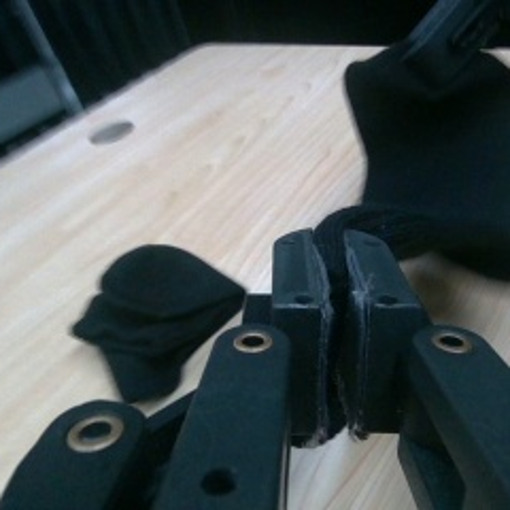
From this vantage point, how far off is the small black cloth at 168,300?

Maybe 9.5 inches.

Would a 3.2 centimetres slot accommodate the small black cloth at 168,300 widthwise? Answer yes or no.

no

